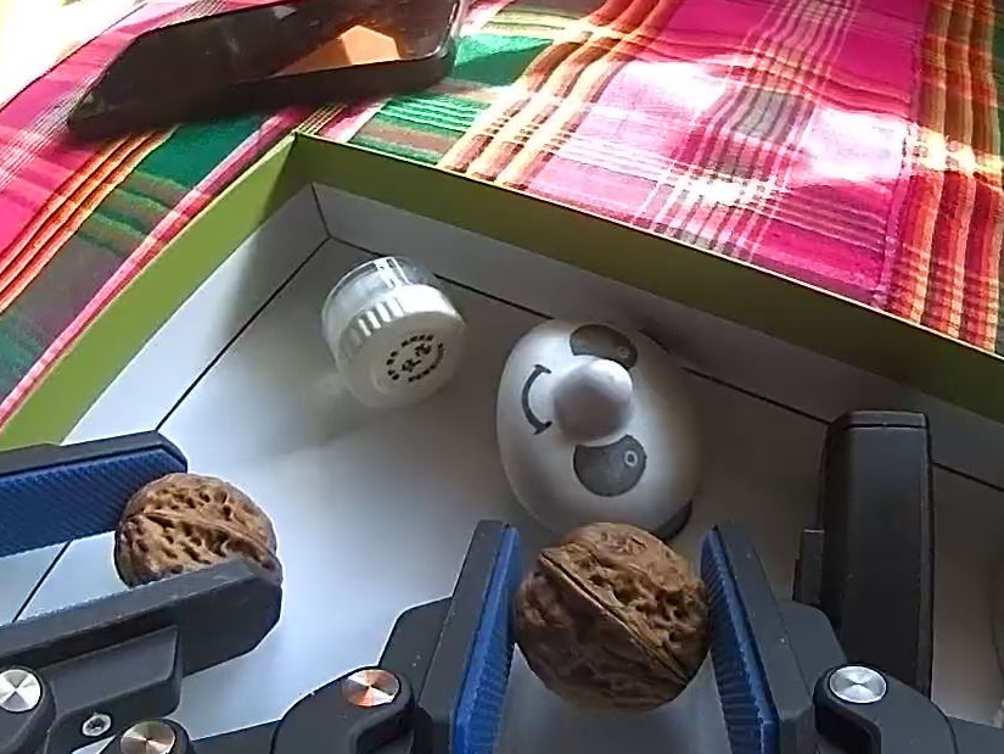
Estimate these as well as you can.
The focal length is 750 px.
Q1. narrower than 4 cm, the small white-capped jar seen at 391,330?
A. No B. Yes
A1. B

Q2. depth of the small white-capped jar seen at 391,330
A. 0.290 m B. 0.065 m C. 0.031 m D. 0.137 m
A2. D

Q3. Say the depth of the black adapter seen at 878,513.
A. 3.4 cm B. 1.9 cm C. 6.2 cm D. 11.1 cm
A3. D

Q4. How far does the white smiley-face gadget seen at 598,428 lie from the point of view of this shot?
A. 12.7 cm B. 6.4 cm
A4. A

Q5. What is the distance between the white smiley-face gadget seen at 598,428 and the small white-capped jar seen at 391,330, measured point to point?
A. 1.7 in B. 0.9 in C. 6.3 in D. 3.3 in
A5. A

